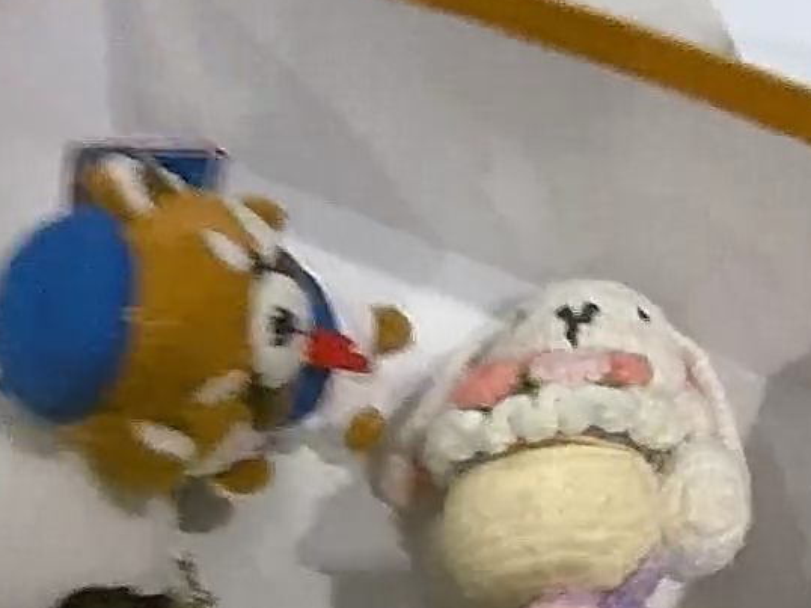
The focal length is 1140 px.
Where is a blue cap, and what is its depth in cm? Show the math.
Location: (62, 319)
Endpoints: (48, 420), (73, 210)
Span in the image = √((73 − 48)² + (420 − 210)²) = 211 px
Physical span ≈ 4.7 cm
Distance from the camera = focal length × physical span / span in the image = 1140 × 4.7 / 211 = 25.4 cm
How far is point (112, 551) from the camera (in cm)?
30.9
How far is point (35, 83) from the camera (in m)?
0.336
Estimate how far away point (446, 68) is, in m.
0.319
